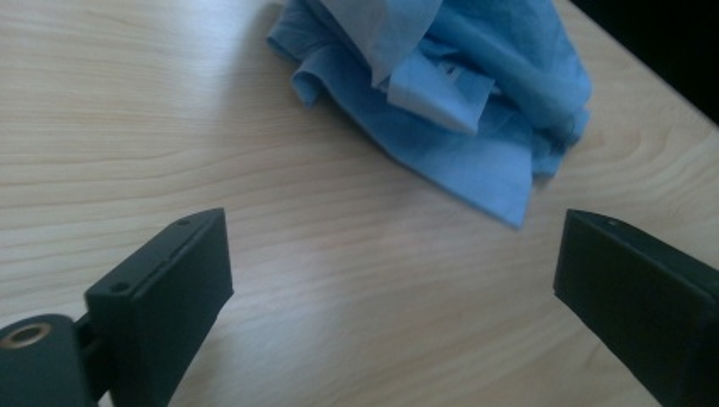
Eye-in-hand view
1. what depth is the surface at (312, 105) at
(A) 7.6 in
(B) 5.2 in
A
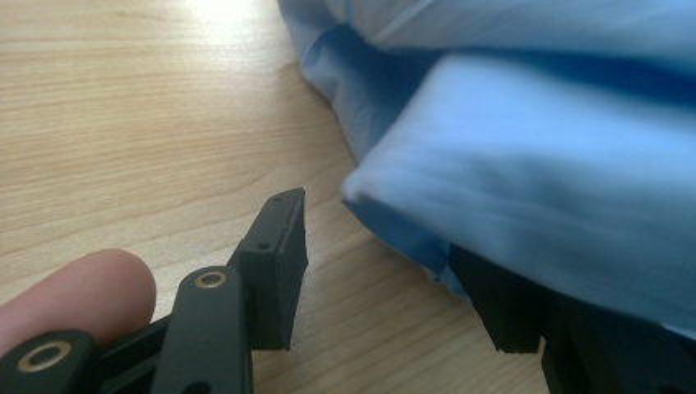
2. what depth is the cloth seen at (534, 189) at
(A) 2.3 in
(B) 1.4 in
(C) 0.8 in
A
